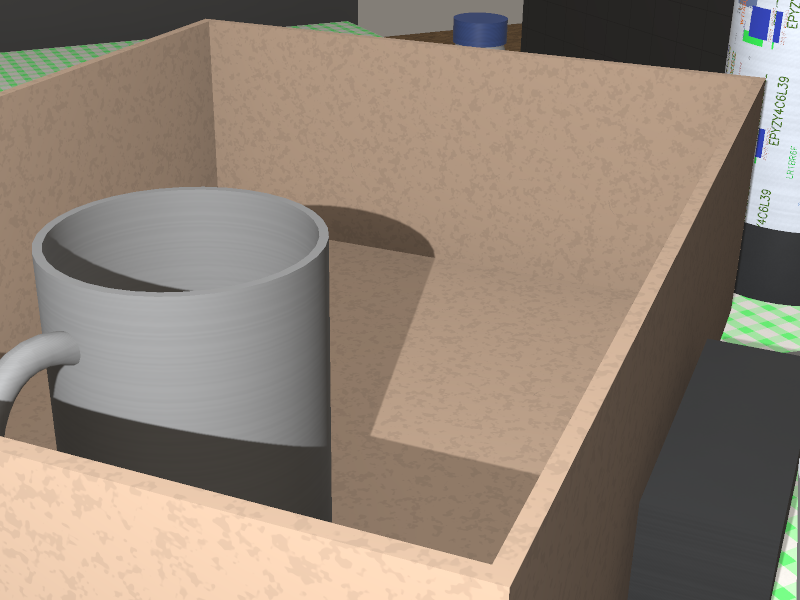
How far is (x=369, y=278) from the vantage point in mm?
617

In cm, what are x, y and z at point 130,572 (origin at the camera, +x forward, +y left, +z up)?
(24.5, 5.6, -5.7)

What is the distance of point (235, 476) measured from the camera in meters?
0.354

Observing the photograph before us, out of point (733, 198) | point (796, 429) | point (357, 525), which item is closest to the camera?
point (796, 429)

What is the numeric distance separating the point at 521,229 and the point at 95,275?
27.8 cm

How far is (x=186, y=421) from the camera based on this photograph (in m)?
0.342

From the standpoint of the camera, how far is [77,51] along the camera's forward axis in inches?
42.59

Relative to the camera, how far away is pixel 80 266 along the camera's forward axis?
1.278ft

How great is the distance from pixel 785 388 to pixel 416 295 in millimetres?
227

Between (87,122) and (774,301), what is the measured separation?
1.165 feet

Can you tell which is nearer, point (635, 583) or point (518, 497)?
point (635, 583)

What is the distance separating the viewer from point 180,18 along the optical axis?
113.9 cm

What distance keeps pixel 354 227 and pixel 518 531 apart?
44.3 cm

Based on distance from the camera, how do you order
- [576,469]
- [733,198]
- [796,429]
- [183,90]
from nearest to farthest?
[576,469]
[796,429]
[733,198]
[183,90]

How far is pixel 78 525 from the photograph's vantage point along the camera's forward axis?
0.804 ft

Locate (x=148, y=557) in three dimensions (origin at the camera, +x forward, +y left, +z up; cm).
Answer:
(24.1, 5.2, -5.3)

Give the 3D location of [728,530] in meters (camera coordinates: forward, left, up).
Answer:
(0.341, -0.096, -0.067)

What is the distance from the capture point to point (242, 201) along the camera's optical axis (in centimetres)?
40.3

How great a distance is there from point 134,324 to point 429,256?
1.083 ft

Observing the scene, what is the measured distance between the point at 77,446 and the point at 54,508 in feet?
0.379

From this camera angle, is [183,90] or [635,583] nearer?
[635,583]

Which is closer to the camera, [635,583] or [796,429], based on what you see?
[635,583]

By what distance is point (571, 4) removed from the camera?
4.128ft
